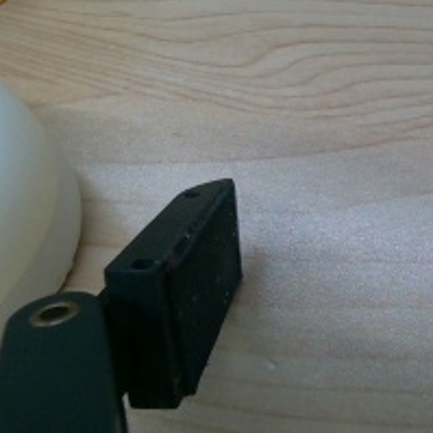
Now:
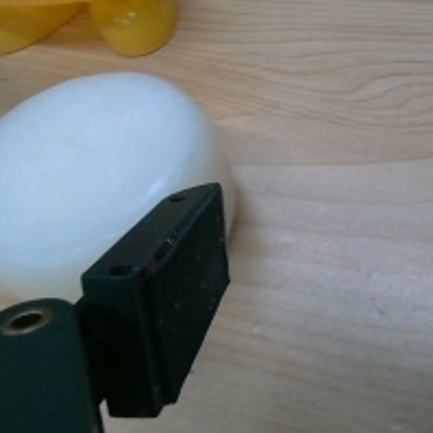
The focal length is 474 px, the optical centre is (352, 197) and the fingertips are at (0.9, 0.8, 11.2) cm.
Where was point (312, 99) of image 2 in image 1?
[196, 74]
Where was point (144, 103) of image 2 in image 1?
out of view
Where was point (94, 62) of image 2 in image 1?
out of view
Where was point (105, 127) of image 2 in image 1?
out of view
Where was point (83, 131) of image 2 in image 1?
out of view
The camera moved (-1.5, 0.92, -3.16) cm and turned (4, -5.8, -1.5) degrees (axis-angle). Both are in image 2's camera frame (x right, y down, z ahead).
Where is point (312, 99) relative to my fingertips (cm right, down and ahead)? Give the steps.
In image 1: (196, 74)
Lens distortion: small
Without the rotation = (196, 74) rotated by (-4, 5.8, 1.5) degrees = (252, 108)
Parallax in x = 252 - 312 = -60 px
Pixels from centre = 252 - 352 = -100 px
Depth = (focal length · move right - pixels from centre · move ahead) / parallax = (474 · (-1.5) - (-100) · (-3.16)) / (-60) = (-711 - 316) / (-60) = -1027 / (-60) = 17.1 cm
Right of the camera = (x - centre x) · depth / focal length = (312 - 352) · 17.1 / 474 = -1.4 cm
Down from the camera = (y - centre y) · depth / focal length = (99 - 197) · 17.1 / 474 = -3.5 cm
From the fingertips = (right, down, depth) - fingertips = (-1.4, -3.5, 17.1) - (0.9, 0.8, 11.2) = (-2.3, -4.3, 5.9) cm
Between the fingers? no
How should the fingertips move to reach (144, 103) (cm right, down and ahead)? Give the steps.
In image 1: out of view, so can't triangulate
Depth ≈ 12.3 cm
Right of the camera = (x - centre x) · depth / focal length = (144 - 352) · 12.3 / 474 = -5.4 cm
Down from the camera = (y - centre y) · depth / focal length = (103 - 197) · 12.3 / 474 = -2.4 cm
From the fingertips = (right, down, depth) - fingertips = (-5.4, -2.4, 12.3) - (0.9, 0.8, 11.2) = (-6.3, -3.2, 1.1) cm
Between the fingers? no
